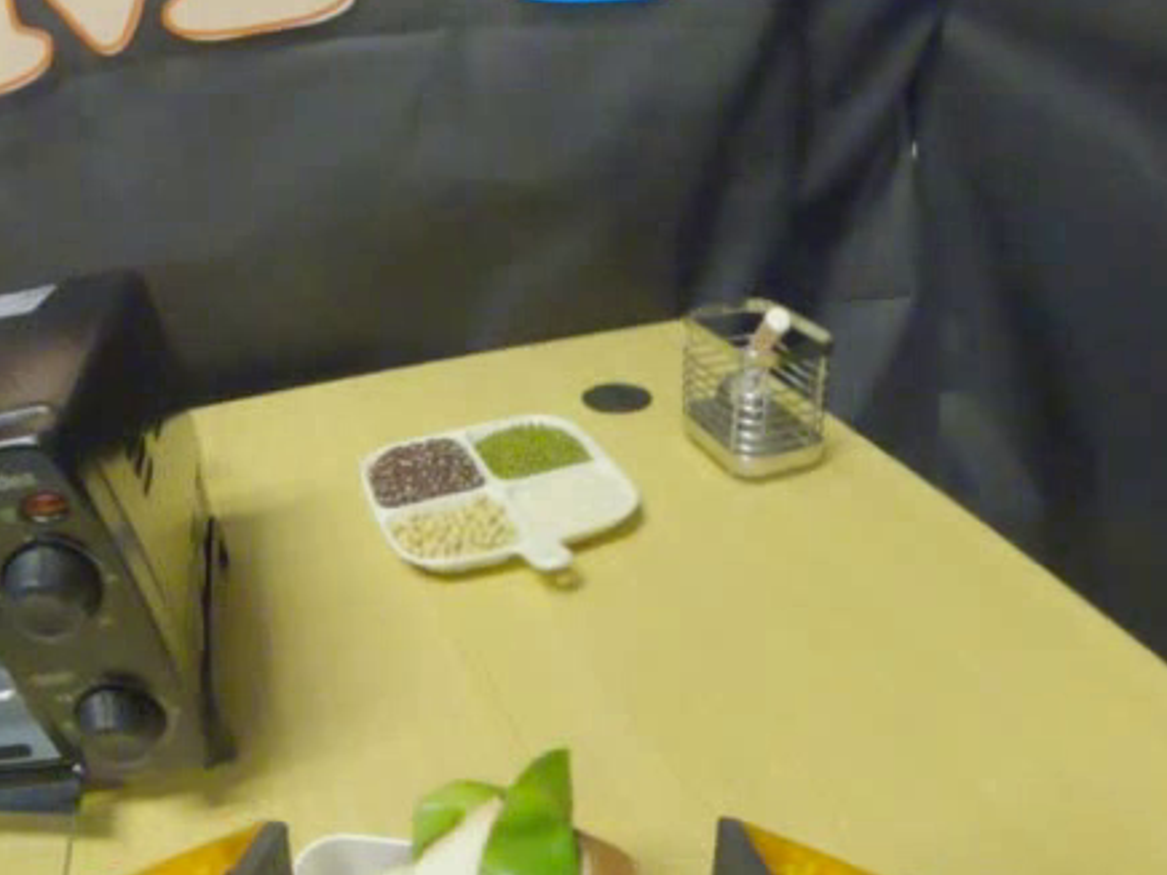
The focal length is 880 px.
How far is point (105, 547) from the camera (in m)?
0.269
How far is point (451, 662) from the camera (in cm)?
40.9
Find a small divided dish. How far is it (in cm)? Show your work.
Location: (491, 493)
Edge pixels: (379, 524), (625, 475)
Apparent size = sqrt((625 - 379)^2 + (524 - 475)^2) = 251 px
Actual size ≈ 15.3 cm
Depth = focal length * actual size / apparent size = 880 * 15.3 / 251 = 53.6 cm
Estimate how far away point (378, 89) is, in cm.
62.1
